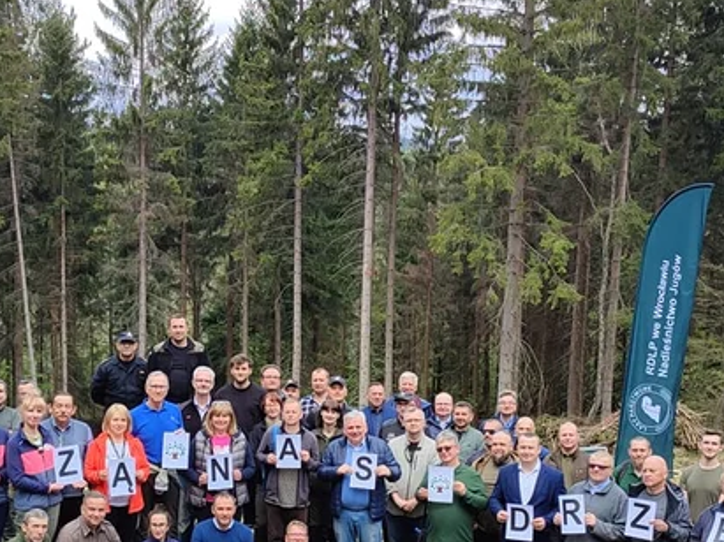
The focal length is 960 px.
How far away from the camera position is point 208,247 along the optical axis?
37647 millimetres

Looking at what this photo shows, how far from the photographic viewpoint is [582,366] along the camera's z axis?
31519mm

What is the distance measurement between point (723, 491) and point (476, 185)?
1481 centimetres

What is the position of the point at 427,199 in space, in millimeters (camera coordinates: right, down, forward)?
(2480, -2646, 37985)

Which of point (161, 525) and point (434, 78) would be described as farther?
point (434, 78)

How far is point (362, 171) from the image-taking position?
2812cm

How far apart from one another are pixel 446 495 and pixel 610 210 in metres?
17.9

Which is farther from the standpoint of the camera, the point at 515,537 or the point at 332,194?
the point at 332,194

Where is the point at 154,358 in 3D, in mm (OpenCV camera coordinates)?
(-2392, 1015, 10851)

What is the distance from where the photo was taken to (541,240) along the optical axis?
23.1 meters

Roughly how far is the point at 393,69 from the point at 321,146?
3.09m

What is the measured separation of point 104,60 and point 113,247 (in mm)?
6882

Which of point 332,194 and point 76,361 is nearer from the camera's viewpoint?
point 332,194

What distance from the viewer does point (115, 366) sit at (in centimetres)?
1031

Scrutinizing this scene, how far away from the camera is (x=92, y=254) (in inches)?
1407

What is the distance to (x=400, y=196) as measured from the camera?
31.3m

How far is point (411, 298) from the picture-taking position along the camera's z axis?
127ft

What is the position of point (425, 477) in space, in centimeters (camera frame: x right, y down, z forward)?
(64, 212, 962)

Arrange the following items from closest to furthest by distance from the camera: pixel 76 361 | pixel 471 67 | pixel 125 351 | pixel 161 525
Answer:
pixel 161 525 → pixel 125 351 → pixel 471 67 → pixel 76 361

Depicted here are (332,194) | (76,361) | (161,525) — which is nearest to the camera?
(161,525)

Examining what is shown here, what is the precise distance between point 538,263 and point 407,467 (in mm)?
14174

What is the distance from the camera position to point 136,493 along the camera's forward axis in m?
9.12

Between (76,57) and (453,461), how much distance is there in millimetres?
28462
